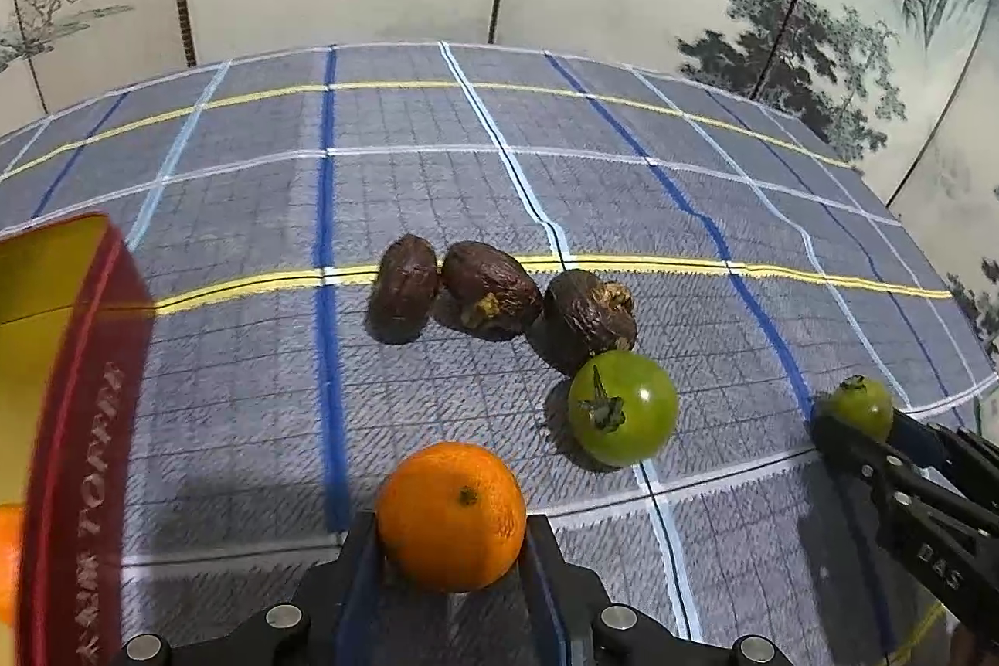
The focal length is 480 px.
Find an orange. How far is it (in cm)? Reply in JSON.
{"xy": [453, 512], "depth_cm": 10.4}
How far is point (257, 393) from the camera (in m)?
0.157
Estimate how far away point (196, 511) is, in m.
0.133
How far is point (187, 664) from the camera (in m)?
0.065
